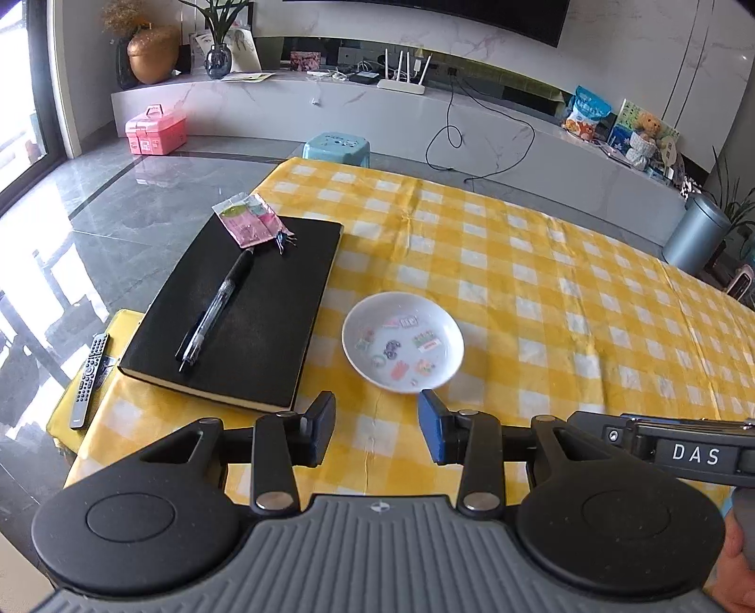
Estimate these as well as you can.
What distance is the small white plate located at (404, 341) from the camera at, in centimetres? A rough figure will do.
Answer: 28 cm
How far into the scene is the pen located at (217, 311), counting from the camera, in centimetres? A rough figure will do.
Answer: 25 cm
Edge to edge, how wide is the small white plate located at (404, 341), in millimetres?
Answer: 97 mm
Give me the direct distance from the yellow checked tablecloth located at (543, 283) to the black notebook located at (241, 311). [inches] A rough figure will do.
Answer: 12 in
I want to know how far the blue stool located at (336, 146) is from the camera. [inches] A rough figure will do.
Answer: 43 in
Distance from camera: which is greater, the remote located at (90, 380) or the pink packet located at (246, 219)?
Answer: the remote
